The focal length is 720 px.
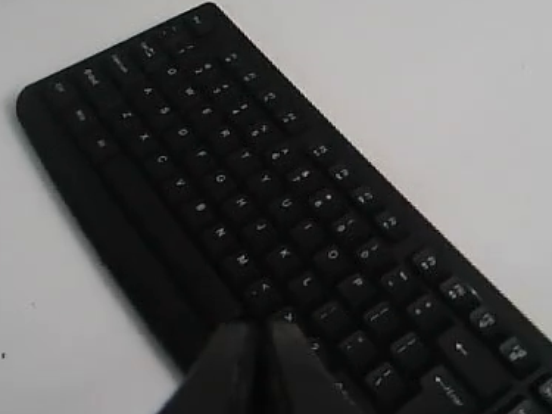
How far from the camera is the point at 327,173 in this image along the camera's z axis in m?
0.388

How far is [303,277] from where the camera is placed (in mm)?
352

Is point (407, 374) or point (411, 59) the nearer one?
point (407, 374)

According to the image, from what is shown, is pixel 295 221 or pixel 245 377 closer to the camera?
pixel 245 377

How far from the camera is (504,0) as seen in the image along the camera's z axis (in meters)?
0.508

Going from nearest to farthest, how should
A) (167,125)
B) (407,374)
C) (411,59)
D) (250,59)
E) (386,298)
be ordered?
(407,374), (386,298), (167,125), (250,59), (411,59)

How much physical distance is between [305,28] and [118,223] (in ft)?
0.644

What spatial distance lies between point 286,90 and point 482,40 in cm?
14.8

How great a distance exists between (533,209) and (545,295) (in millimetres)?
53

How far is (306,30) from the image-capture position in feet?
1.582

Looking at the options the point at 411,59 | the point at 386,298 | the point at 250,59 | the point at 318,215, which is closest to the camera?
the point at 386,298

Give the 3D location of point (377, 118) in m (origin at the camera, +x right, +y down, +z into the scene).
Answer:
(0.061, -0.054, 0.443)

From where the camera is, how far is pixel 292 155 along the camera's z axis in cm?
39.4

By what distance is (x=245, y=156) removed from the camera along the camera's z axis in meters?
0.392

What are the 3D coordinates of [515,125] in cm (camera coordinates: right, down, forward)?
(14.4, -4.9, 44.5)

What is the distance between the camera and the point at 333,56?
18.51 inches

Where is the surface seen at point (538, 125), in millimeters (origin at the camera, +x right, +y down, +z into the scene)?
(157, -49, 446)

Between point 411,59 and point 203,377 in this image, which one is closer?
point 203,377

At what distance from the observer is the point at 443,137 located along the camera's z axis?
43.8 cm

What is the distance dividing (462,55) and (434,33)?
0.082ft

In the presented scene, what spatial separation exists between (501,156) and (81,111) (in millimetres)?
244

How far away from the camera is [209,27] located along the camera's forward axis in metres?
0.449

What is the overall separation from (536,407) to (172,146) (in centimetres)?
21.9
